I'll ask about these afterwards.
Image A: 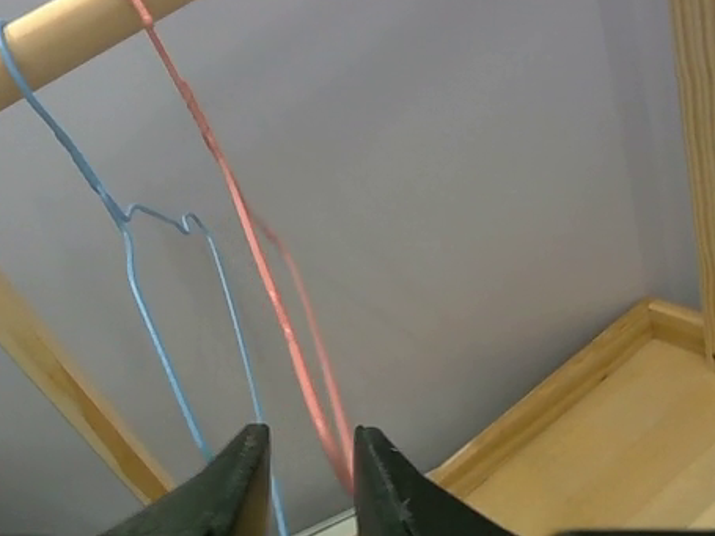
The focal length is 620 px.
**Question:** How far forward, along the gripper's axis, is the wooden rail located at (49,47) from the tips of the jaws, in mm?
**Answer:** 208

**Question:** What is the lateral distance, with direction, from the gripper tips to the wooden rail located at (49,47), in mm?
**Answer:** 119 to the left

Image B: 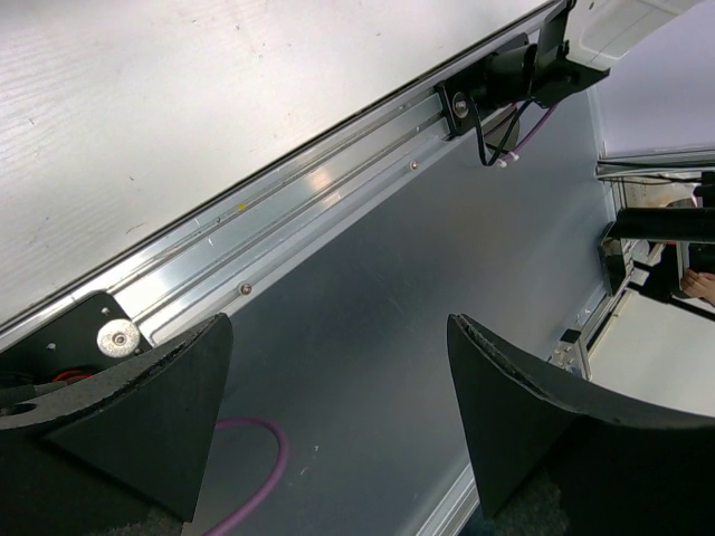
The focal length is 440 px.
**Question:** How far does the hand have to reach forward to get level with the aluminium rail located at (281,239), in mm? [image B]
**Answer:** 202

